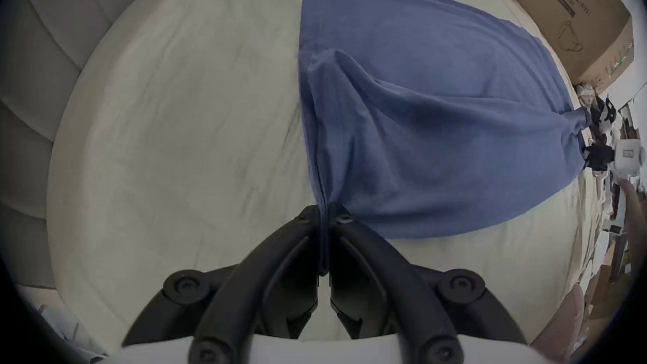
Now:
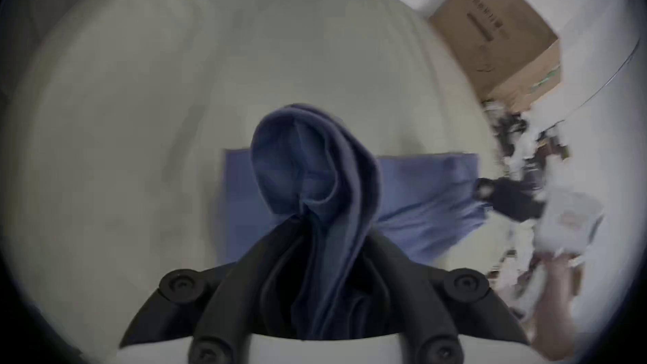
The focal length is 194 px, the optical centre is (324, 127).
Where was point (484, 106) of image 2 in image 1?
[577, 91]
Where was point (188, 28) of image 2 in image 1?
[297, 22]
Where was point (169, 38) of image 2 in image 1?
[275, 37]
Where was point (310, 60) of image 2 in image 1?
[459, 58]
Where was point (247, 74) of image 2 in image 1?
[409, 83]
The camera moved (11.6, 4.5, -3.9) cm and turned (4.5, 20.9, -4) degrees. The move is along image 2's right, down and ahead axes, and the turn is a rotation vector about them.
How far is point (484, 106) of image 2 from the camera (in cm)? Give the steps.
Match in image 1: (577, 91)
Lens distortion: too large to triangulate
Depth ≈ 63.6 cm
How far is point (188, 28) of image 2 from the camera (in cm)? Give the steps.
Match in image 1: (297, 22)
Lens distortion: too large to triangulate
Depth ≈ 22.6 cm
